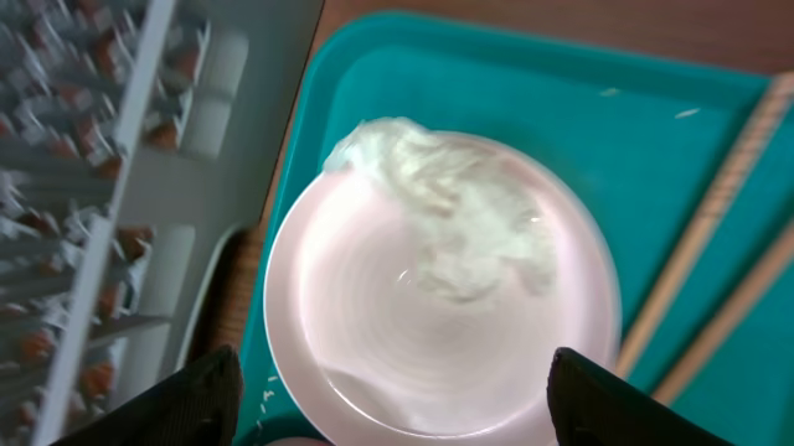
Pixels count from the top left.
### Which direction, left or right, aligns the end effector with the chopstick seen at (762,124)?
Right!

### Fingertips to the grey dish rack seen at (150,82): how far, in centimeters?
It's 14.4 centimeters.

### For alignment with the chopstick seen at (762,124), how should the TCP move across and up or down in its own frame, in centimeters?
To center the chopstick seen at (762,124) on the tool axis, the gripper moves 17.6 centimeters right and 3.4 centimeters up.

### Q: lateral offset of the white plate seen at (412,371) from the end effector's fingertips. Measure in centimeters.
Probably 1.0 centimeters right.

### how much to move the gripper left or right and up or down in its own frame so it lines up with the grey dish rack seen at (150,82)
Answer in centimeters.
The gripper should go 9.5 centimeters left and 5.6 centimeters up.

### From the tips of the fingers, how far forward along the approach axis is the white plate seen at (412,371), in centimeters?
About 10.6 centimeters along the axis.

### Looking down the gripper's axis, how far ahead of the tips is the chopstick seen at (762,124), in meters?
Approximately 0.123 meters.

